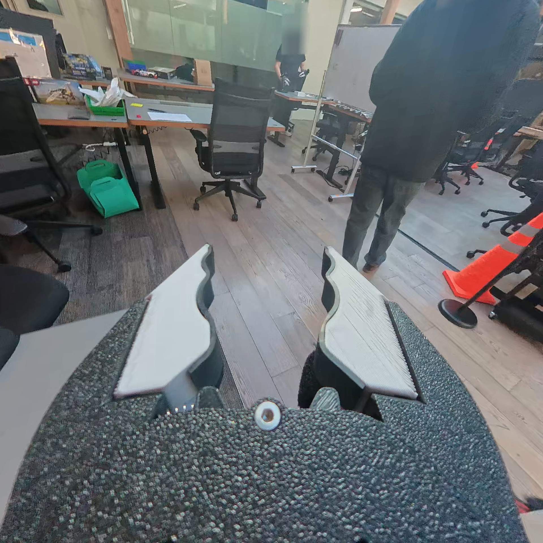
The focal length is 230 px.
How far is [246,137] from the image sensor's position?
1.837 metres

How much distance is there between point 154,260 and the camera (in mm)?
1609

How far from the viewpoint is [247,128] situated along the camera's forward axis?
5.841ft

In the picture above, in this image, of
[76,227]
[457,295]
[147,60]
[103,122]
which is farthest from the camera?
[147,60]

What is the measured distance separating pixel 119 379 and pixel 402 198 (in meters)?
1.529

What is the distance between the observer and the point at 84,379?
0.063m

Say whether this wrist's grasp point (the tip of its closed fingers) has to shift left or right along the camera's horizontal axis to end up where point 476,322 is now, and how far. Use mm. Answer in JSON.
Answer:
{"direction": "right", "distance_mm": 1394}

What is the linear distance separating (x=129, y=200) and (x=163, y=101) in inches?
39.37

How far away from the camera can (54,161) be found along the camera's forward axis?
1.284 meters

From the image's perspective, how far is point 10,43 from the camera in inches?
59.93

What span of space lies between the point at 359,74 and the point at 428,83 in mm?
1793

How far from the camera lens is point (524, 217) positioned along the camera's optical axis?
179.1 cm

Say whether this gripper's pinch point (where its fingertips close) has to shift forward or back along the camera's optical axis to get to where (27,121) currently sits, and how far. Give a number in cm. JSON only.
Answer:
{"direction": "forward", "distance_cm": 94.5}

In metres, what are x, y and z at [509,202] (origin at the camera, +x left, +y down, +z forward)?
(-3.827, -1.112, 3.663)

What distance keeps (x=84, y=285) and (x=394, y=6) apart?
23.238ft

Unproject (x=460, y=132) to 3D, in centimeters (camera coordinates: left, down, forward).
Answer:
(-85.3, -62.7, 102.9)

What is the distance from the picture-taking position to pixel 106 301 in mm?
1310

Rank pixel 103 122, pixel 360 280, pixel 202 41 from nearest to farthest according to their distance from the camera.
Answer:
pixel 360 280
pixel 103 122
pixel 202 41

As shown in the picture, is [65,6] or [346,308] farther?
[65,6]

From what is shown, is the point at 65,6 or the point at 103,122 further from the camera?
the point at 65,6

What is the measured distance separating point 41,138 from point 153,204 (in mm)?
954

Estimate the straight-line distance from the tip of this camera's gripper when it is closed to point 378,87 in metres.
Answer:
1.360

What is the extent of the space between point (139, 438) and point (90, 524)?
0.013 meters

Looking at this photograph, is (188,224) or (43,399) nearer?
(43,399)

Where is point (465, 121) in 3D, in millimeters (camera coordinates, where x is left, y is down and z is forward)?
(-827, -638, 969)

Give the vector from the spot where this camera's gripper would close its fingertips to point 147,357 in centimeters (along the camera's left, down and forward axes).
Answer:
(3.8, 4.0, -8.3)

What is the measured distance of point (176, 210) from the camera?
2121 mm
